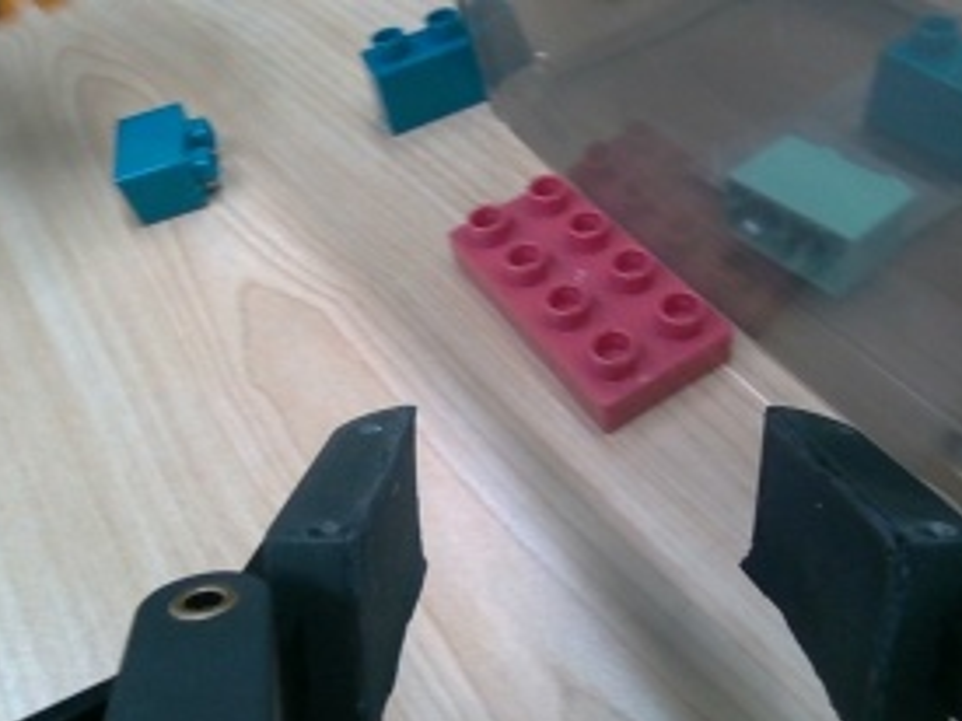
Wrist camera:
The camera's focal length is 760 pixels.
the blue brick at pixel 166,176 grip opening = 2.7 centimetres
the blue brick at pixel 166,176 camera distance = 20.2 centimetres
